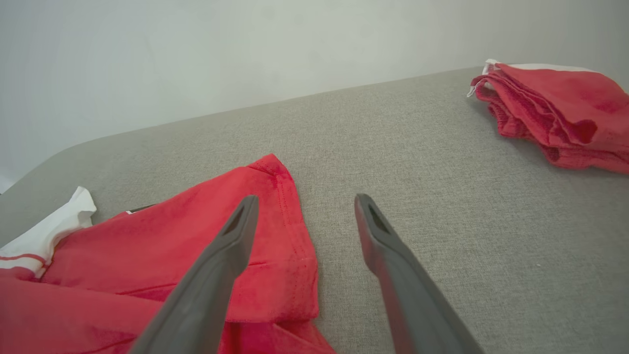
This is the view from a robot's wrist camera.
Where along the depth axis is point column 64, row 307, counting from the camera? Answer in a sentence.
It's roughly 158 millimetres from the lens.
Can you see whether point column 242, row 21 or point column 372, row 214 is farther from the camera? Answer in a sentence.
It would be point column 242, row 21.
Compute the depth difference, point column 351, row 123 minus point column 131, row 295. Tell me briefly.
Just about 135 millimetres.
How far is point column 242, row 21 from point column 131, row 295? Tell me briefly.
Approximately 547 millimetres.
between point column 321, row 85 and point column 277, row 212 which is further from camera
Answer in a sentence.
Point column 321, row 85 is the more distant one.
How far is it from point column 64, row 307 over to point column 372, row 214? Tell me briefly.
223 millimetres
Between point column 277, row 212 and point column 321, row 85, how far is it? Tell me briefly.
Straight line: 465 millimetres.
